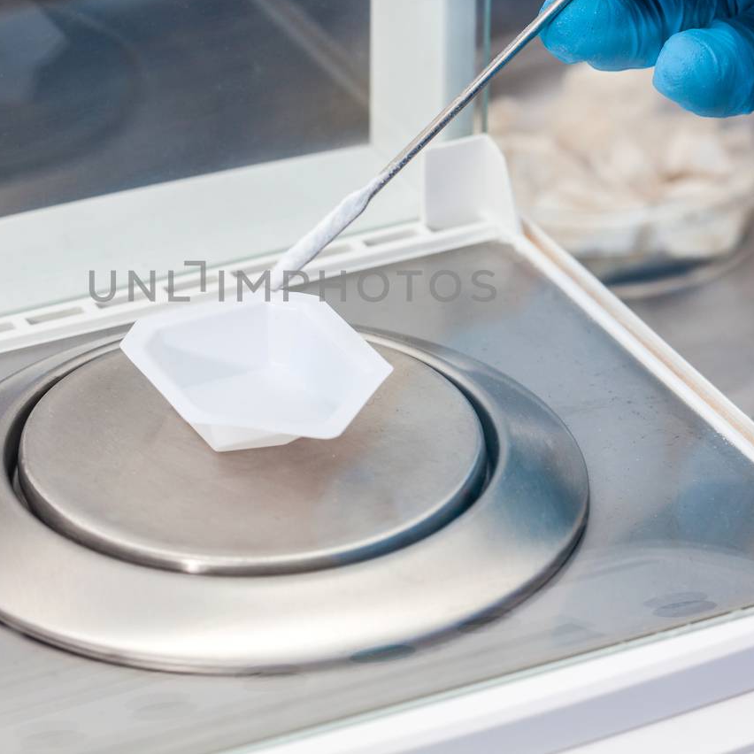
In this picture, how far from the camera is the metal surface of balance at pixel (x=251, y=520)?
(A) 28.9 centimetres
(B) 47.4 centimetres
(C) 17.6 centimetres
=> B
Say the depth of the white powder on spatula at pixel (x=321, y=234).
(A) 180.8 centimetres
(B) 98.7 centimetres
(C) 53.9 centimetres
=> C
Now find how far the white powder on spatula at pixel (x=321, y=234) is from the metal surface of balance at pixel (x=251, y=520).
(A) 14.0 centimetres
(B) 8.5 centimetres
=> B
